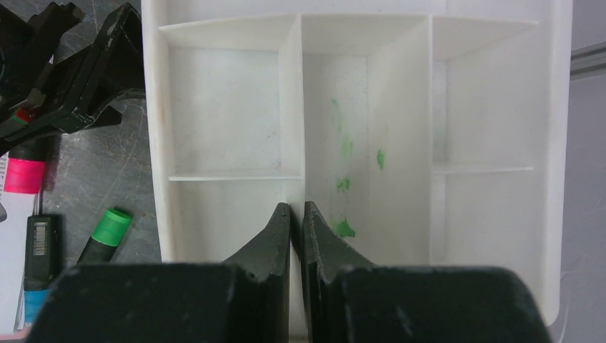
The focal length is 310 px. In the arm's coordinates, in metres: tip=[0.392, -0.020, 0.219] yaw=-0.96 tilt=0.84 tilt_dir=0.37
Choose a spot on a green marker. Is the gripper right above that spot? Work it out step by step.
Green marker: at (106, 237)
Where the gripper would land: (287, 199)
Error right in the picture: about -0.152 m
Error up in the picture: about -0.062 m
Picture right, in the arm's axes = (cos(yaw), sin(yaw)) = (cos(-0.96), sin(-0.96)) = (0.574, -0.819)
Picture up, in the arm's axes = (-sin(yaw), cos(yaw)) = (0.819, 0.574)
Move = error right * picture right + error up * picture up = -0.152 * (0.574, -0.819) + (-0.062) * (0.819, 0.574) = (-0.138, 0.089) m
Target = tip + move = (0.392, -0.020) + (-0.138, 0.089) = (0.254, 0.069) m
Distance to move = sqrt((-0.138)^2 + 0.089^2) = 0.164 m
Lined up (within 0.02 m)? 0.164 >= 0.02, so no
